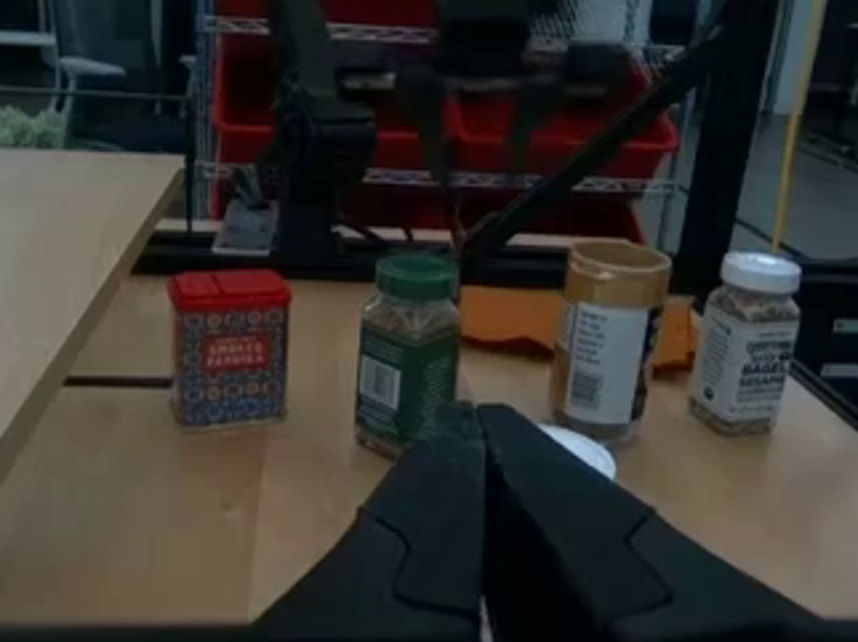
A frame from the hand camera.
(1) Turn this picture through a half turn: is the white-lidded jar near (750, 334) then on the right or left of it?
Solution: left
(2) Starting at the green-lidded jar near (411, 321) in the picture, which horizontal direction leads away from the white-lidded jar near (750, 334), right or left?
Solution: left
(3) If arms enter from the left and right edges of the photo and the nearer arm always does the grasp, should the right arm take the red box near (227, 302)?
Solution: no
